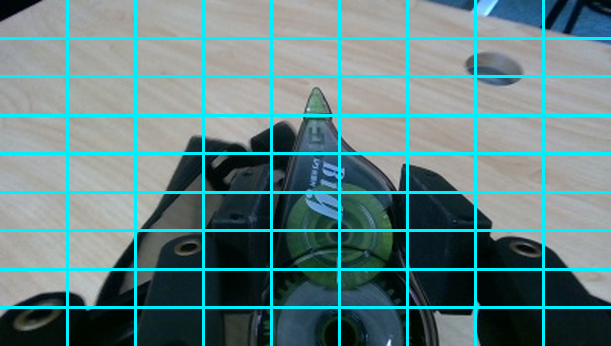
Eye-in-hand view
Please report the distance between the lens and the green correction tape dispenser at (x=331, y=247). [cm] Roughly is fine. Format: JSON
{"value_cm": 8}
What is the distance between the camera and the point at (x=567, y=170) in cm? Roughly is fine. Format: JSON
{"value_cm": 24}
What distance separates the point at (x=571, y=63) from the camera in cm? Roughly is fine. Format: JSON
{"value_cm": 31}
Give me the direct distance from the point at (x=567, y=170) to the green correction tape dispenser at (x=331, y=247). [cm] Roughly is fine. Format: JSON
{"value_cm": 25}
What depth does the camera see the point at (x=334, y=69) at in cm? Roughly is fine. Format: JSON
{"value_cm": 33}
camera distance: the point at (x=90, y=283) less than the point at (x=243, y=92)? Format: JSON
{"value": true}
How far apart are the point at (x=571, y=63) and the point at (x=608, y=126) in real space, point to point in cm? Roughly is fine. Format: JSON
{"value_cm": 8}
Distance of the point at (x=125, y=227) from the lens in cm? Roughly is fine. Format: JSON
{"value_cm": 24}
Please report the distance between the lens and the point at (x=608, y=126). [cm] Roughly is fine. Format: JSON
{"value_cm": 27}
